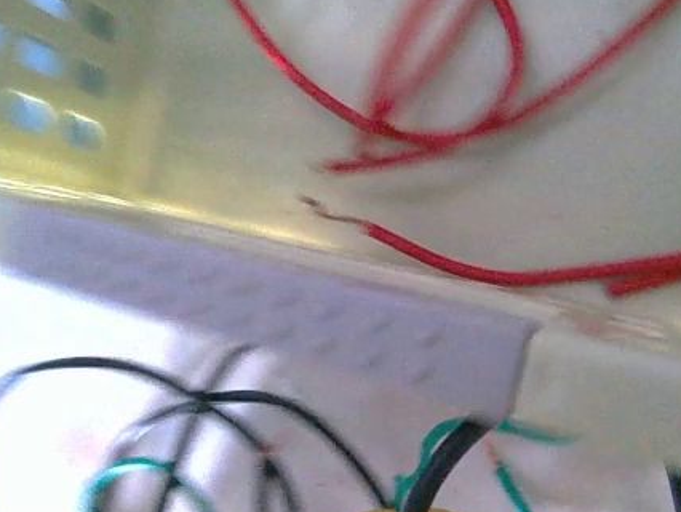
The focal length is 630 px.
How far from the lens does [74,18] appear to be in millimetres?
164

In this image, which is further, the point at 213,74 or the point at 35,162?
the point at 213,74

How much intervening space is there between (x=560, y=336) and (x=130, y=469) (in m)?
0.160

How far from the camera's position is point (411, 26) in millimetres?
161

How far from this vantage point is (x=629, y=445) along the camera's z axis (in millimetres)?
61

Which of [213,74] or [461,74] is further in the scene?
[213,74]

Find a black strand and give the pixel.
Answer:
[422, 495]

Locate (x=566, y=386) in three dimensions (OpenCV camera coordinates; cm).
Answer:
(2.4, 1.4, 6.4)

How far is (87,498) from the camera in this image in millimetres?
192

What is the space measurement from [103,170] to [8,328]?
7.5cm

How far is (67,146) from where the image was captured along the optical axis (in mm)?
165

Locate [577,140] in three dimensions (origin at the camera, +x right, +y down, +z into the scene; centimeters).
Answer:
(5.4, -2.6, 14.2)

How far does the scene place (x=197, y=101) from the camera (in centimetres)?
18.5

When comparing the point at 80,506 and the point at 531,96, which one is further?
the point at 80,506

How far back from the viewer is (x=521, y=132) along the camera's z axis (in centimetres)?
14.7

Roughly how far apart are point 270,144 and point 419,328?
11.4 centimetres

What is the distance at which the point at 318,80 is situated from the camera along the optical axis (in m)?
0.170
